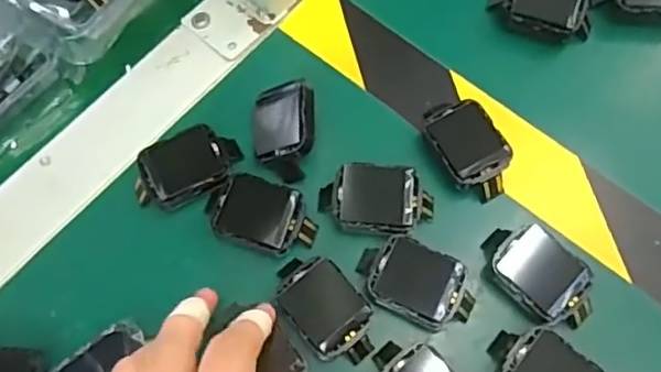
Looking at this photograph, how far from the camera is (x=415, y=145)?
32.7cm

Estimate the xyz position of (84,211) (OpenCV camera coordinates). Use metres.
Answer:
(-0.122, 0.013, 0.319)

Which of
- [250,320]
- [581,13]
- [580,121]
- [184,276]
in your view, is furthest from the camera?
[580,121]

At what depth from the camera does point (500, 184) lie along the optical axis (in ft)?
1.033

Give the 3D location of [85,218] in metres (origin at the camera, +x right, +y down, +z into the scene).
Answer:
(-0.122, 0.016, 0.319)

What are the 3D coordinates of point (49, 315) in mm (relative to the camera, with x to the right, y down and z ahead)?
(-132, 61, 302)

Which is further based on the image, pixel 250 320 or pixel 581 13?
pixel 581 13

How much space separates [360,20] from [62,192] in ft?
0.595

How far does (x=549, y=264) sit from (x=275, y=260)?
0.429 feet

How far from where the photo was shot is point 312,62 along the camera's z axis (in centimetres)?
34.6

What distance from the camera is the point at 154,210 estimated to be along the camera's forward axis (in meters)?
0.315

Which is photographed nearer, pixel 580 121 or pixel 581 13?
pixel 581 13

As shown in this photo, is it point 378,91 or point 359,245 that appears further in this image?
point 378,91

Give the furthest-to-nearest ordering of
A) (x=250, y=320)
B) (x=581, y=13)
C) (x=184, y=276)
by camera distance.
(x=581, y=13)
(x=184, y=276)
(x=250, y=320)

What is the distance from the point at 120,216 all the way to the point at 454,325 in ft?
0.553

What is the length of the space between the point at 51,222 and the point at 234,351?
5.51 inches

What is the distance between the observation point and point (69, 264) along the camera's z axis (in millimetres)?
312

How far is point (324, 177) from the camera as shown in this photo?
0.323 meters

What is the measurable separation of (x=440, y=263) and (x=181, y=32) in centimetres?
18.8

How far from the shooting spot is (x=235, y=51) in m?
0.347

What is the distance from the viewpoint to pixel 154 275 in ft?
0.993

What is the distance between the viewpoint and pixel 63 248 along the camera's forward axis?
0.315 meters

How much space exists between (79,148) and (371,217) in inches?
6.04
